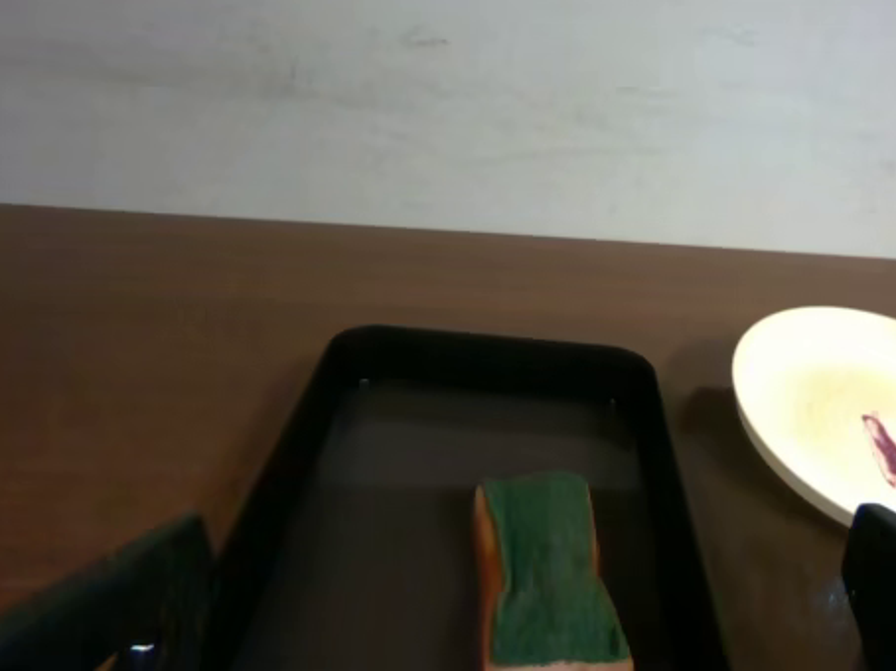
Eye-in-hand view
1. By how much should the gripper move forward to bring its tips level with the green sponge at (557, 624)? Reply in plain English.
The approach-axis offset between the TCP and the green sponge at (557, 624) is 0.093 metres.
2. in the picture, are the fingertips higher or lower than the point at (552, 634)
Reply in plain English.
In the picture, the fingertips appear higher than the point at (552, 634).
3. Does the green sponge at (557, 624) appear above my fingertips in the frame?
No.
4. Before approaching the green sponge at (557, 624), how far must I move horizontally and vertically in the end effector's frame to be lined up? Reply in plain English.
In gripper coordinates, pointing the fingers straight at the green sponge at (557, 624) calls for a shift of 0.009 metres right and 0.136 metres down.
